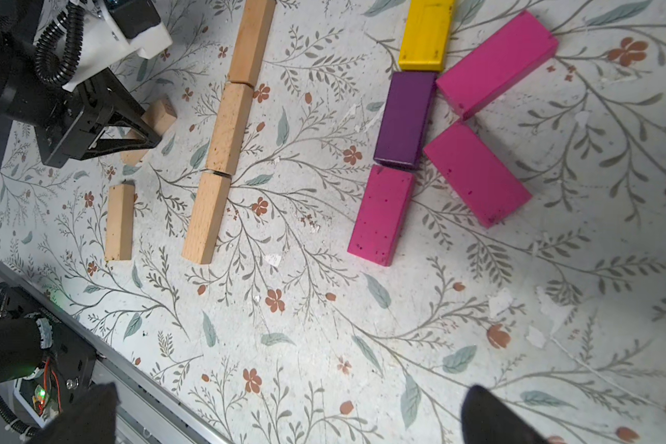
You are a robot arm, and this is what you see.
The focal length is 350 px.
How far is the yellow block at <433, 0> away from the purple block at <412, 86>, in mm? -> 56 millimeters.
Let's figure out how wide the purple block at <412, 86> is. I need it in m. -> 0.029 meters.
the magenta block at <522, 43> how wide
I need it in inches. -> 1.2 inches.
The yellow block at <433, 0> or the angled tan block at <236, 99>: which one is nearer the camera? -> The yellow block.
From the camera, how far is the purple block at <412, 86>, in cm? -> 23.7 centimeters.
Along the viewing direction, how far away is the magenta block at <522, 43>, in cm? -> 20.7 centimeters.
